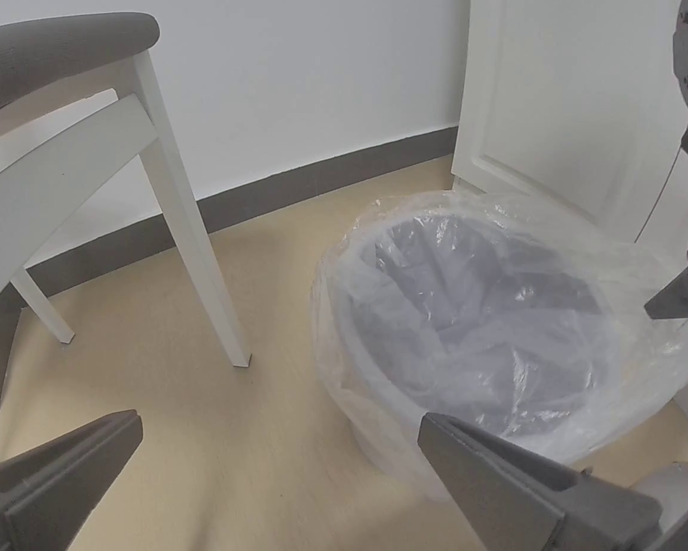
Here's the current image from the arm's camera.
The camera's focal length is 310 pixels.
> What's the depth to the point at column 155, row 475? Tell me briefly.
31.0 cm, roughly.
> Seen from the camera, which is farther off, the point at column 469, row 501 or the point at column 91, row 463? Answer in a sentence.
That's the point at column 469, row 501.
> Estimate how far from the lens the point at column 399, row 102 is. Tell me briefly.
Somewhere near 74.0 cm.
